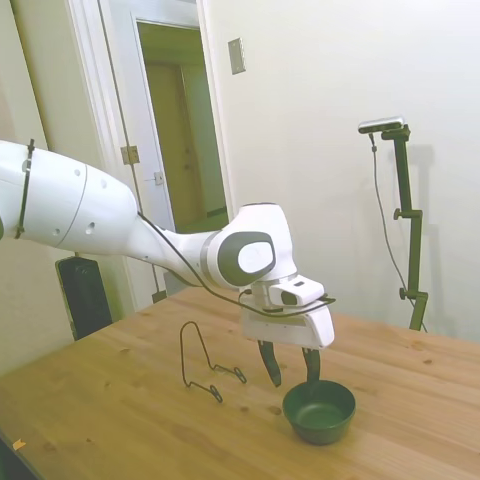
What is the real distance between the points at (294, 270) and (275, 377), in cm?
22.2
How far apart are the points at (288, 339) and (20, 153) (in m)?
0.49
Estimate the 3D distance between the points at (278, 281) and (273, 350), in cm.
16.6
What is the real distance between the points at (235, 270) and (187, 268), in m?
0.11
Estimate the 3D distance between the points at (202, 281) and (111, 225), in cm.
22.1
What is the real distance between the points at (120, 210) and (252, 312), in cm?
36.2
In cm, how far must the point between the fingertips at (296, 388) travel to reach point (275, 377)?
4.5
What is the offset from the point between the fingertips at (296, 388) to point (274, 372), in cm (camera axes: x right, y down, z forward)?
-4.0, -2.3, 2.0
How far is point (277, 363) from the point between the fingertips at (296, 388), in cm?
5.8
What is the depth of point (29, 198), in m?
0.42
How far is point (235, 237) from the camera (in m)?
0.61
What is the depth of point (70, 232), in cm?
45.6
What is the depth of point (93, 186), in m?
0.46
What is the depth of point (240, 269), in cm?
60.0
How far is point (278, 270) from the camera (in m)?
0.67
